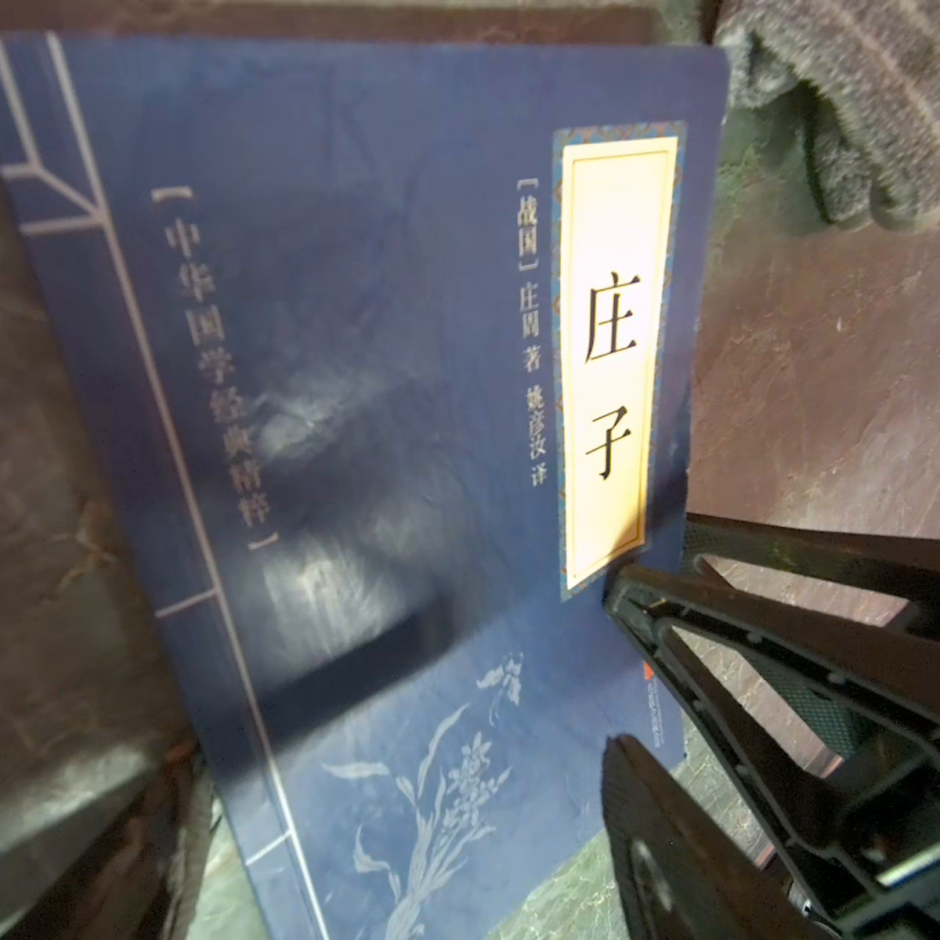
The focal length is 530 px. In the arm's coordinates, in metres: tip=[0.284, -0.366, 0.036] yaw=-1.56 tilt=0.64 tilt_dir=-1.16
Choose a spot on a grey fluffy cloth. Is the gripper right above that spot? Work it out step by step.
Grey fluffy cloth: at (887, 56)
Going straight down, the gripper lands at: (377, 728)
Offset right in the picture ≈ 0.128 m
Offset up in the picture ≈ 0.131 m
Picture right, in the arm's axes = (cos(yaw), sin(yaw)) = (cos(-1.56), sin(-1.56)) = (0.011, -1.000)
Picture up, in the arm's axes = (-sin(yaw), cos(yaw)) = (1.000, 0.011)
Move = offset right × picture right + offset up × picture up = 0.128 × (0.011, -1.000) + 0.131 × (1.000, 0.011) = (0.132, -0.127) m
Target = tip + move = (0.284, -0.366) + (0.132, -0.127) = (0.416, -0.493) m
Length of the move = √(0.132² + (-0.127)²) = 0.183 m
Lined up (within 0.02 m)? 0.183 ≥ 0.02, so no
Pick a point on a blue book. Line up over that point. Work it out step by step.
Blue book: at (364, 256)
Going straight down, the gripper lands at: (377, 728)
Offset right in the picture ≈ -0.002 m
Offset up in the picture ≈ 0.082 m
Picture right, in the arm's axes = (cos(yaw), sin(yaw)) = (cos(-1.56), sin(-1.56)) = (0.011, -1.000)
Picture up, in the arm's axes = (-sin(yaw), cos(yaw)) = (1.000, 0.011)
Move = offset right × picture right + offset up × picture up = -0.002 × (0.011, -1.000) + 0.082 × (1.000, 0.011) = (0.082, 0.003) m
Target = tip + move = (0.284, -0.366) + (0.082, 0.003) = (0.366, -0.363) m
Length of the move = √(0.082² + 0.003²) = 0.082 m
Lined up to begin with (within 0.02 m)? 0.082 ≥ 0.02, so no
